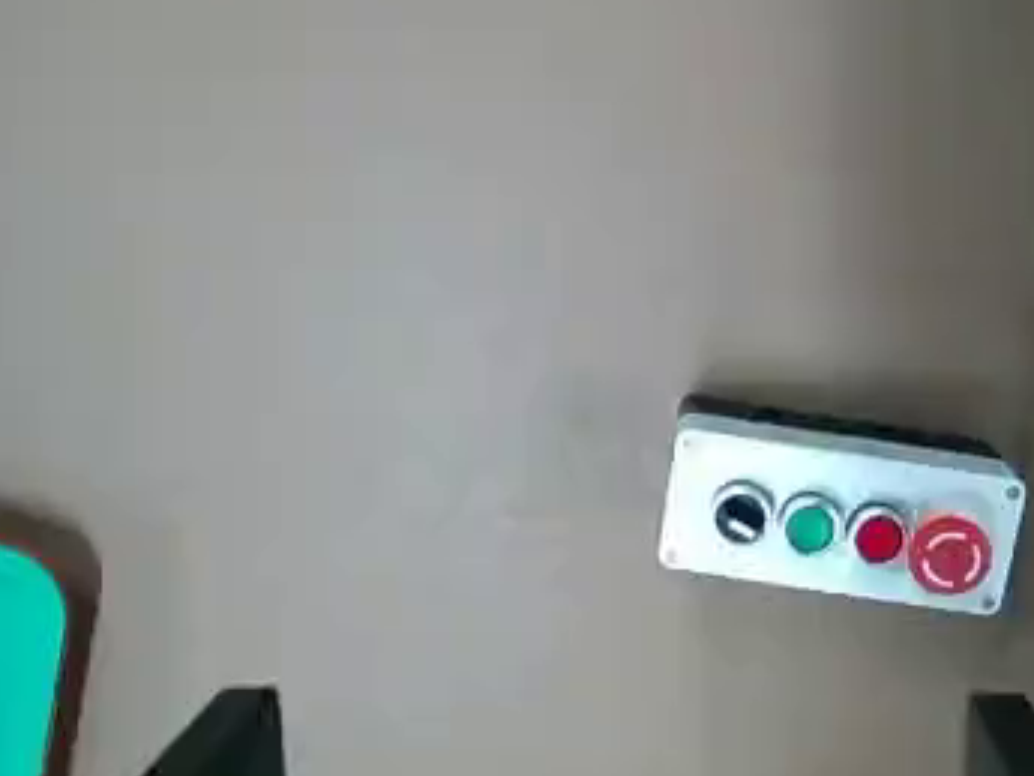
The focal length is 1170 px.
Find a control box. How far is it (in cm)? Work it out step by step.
Location: (846, 513)
Edge pixels: (671, 479), (1017, 536)
Size in the image = sqrt((1017 - 671)^2 + (536 - 479)^2) = 351 px
Real size: about 16.9 cm
Depth = focal length * real size / size in the image = 1170 * 16.9 / 351 = 56.3 cm
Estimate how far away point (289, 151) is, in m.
0.594
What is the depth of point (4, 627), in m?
0.638
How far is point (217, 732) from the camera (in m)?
0.128
